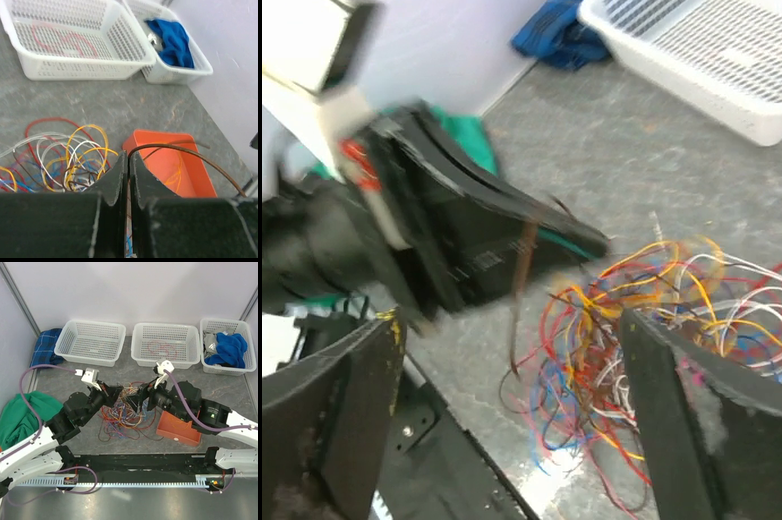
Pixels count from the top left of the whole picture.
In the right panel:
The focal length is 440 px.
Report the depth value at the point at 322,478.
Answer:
approximately 8 cm
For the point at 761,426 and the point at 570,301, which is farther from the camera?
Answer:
the point at 570,301
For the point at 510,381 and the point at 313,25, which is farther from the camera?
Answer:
the point at 510,381
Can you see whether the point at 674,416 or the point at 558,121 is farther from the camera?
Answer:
the point at 558,121
